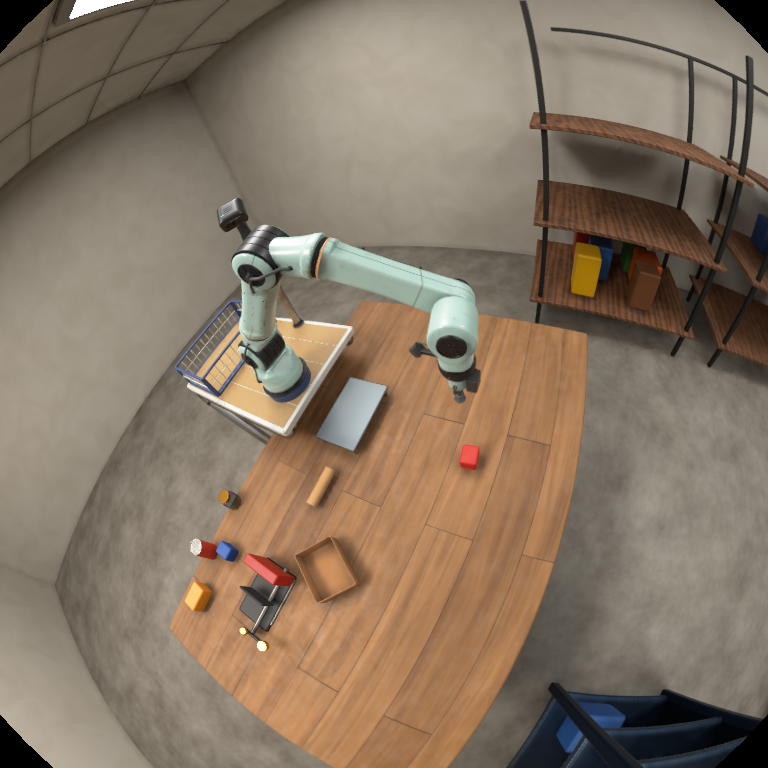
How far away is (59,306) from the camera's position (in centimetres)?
179.7

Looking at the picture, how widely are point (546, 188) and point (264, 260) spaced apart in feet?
5.395

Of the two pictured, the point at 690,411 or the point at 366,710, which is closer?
the point at 366,710

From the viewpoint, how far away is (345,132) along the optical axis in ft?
7.655

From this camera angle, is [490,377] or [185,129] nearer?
[490,377]

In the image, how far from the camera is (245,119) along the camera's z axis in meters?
2.411

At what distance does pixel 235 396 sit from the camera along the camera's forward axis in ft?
3.497

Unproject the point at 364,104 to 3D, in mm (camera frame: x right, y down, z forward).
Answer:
(-183, -2619, 2009)

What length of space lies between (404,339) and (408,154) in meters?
2.320

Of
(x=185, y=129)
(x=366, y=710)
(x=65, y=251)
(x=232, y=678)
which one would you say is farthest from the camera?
(x=185, y=129)

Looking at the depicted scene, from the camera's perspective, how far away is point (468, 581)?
651 mm

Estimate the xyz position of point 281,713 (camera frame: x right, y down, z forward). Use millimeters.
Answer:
(-299, 961, 475)

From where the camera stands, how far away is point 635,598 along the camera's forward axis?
35.78 inches

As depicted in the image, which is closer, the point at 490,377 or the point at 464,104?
the point at 490,377

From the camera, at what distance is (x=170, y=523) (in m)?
1.883

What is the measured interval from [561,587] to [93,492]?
4583 mm

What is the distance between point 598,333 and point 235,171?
4.667m

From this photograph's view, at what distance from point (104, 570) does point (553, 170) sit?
5.578 metres

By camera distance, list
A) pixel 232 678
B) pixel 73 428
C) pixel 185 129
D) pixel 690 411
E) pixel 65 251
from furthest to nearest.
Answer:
pixel 185 129 → pixel 73 428 → pixel 65 251 → pixel 690 411 → pixel 232 678

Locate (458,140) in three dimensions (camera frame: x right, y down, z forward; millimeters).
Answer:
(658, -2152, 2042)

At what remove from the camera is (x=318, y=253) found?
0.455 meters

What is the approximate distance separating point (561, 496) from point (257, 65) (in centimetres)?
426.0

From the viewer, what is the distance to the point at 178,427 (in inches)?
98.96
